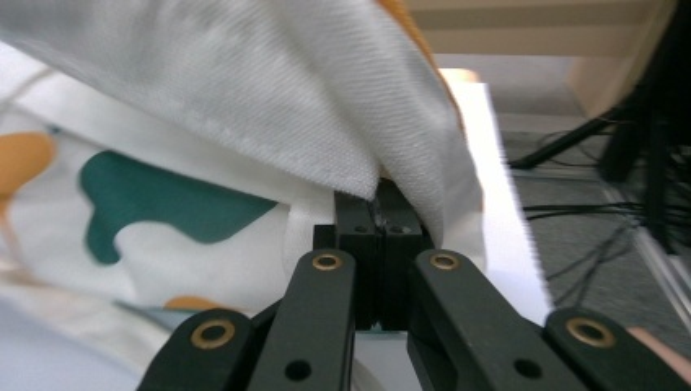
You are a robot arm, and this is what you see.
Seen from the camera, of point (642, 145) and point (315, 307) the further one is point (642, 145).
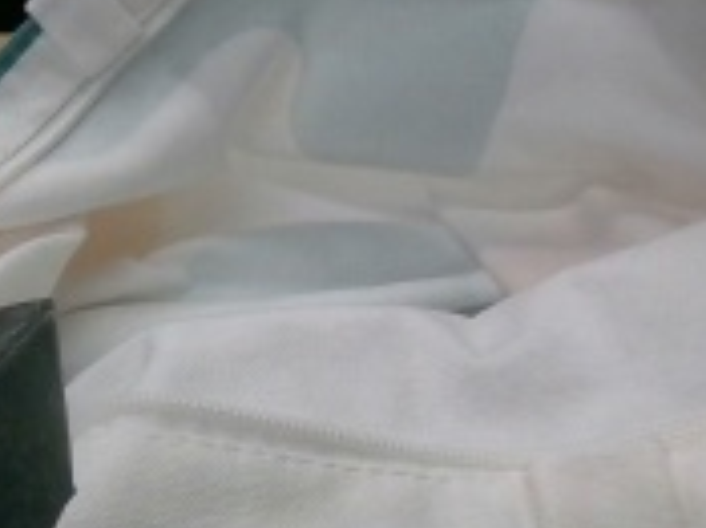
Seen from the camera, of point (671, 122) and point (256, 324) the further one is point (671, 122).
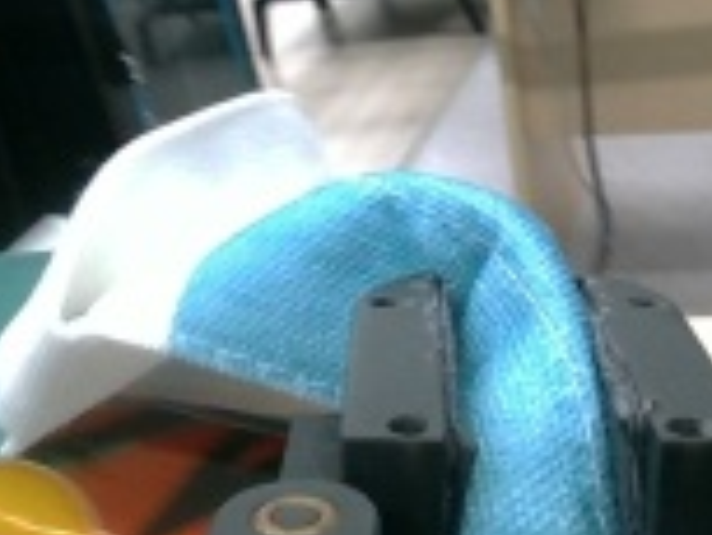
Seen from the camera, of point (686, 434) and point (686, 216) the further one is point (686, 216).
